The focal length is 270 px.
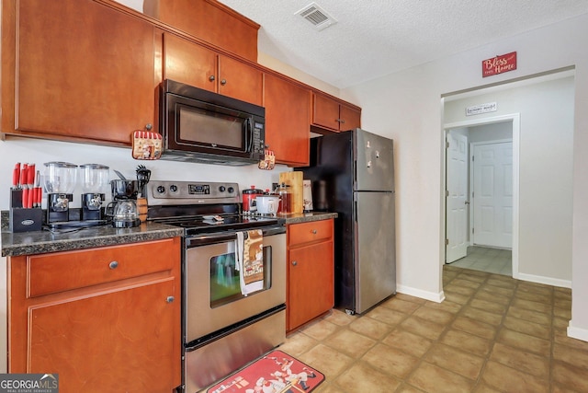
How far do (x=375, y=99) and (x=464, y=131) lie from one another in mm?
2844

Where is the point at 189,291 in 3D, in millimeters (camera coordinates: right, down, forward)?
(-570, 517, 1461)

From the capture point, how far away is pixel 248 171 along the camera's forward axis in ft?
8.36

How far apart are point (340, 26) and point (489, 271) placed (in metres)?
3.79

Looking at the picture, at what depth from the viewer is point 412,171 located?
2973mm

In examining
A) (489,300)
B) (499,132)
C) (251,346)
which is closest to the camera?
(251,346)

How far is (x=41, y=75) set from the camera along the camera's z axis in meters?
1.30

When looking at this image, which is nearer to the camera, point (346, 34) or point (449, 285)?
point (346, 34)

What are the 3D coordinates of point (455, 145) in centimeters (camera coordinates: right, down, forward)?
(262, -82, 435)

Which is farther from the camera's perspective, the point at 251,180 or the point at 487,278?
the point at 487,278

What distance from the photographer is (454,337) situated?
210 centimetres

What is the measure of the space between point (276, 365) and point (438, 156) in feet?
8.07

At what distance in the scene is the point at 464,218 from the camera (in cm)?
472

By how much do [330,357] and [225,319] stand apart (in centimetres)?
78

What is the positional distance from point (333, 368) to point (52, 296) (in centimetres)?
156

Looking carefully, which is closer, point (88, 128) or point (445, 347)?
point (88, 128)

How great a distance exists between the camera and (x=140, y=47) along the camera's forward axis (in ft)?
5.21

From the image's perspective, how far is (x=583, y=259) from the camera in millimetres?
2064

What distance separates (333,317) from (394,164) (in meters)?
1.80

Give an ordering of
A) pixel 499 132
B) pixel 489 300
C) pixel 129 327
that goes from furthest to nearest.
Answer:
pixel 499 132 > pixel 489 300 > pixel 129 327

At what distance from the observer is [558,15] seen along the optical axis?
6.83 feet

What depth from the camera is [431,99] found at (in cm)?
283

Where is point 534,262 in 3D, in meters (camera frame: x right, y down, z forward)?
(3.09, 0.85, 3.44)
